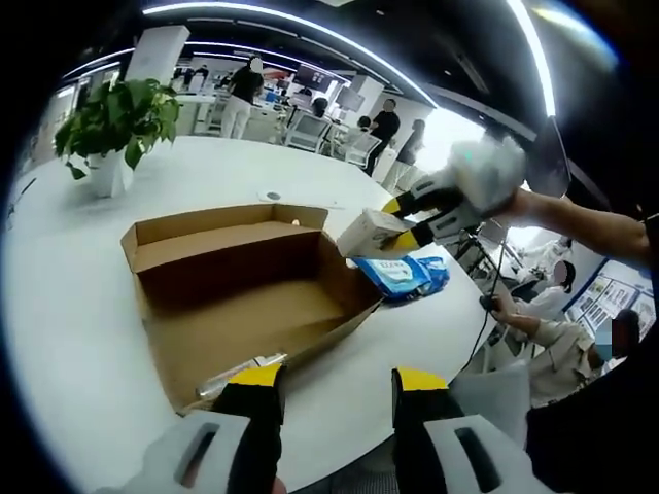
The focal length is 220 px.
the spot at pixel (198, 206) depth (from camera):
40 centimeters
depth to the spot at pixel (425, 116):
383 centimeters
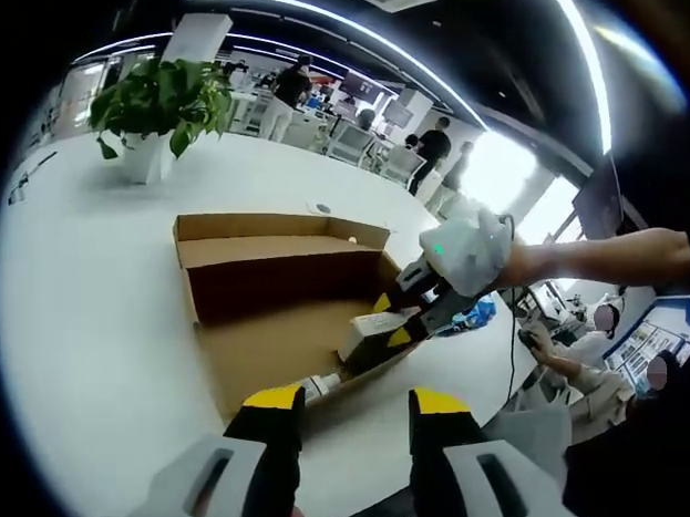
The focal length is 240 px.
the spot at pixel (367, 104) depth (from camera):
281 centimeters
depth to the spot at pixel (403, 372):
31 centimeters
